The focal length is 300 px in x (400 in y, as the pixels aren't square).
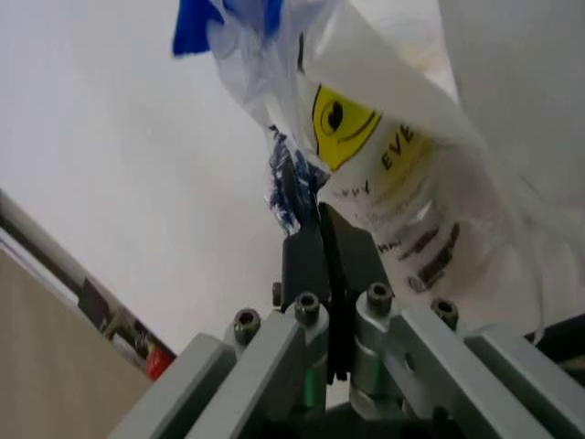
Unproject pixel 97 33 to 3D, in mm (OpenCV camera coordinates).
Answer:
(-290, -212, 447)

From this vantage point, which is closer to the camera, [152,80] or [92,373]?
[152,80]

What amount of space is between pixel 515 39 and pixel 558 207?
163mm

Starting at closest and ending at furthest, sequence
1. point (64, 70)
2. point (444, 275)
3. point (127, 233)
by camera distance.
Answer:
point (444, 275)
point (64, 70)
point (127, 233)

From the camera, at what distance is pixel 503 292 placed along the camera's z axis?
0.417 m

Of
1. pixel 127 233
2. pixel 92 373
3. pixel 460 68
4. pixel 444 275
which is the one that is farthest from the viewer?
pixel 92 373

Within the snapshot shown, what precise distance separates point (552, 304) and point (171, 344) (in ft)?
2.778

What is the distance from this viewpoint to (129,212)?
2.049 feet

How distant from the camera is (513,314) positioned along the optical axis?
1.406 ft

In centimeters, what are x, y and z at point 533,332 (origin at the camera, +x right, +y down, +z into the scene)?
(35.9, 12.3, 42.9)

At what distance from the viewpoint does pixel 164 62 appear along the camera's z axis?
1.417 feet

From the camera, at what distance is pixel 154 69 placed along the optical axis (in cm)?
44.3

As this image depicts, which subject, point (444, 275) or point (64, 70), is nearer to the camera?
point (444, 275)

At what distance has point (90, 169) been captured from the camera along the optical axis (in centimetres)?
60.0

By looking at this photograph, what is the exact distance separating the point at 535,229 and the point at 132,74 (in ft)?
1.911

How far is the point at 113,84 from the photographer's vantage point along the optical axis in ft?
1.582

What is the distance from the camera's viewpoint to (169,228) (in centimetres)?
60.3

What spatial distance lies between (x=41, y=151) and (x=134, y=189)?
23.8cm

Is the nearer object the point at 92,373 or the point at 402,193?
the point at 402,193

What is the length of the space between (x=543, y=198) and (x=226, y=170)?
42.9cm

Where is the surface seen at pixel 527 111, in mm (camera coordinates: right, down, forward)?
(257, -87, 314)

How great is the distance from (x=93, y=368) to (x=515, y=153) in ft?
6.667

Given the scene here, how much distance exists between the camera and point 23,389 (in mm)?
1378
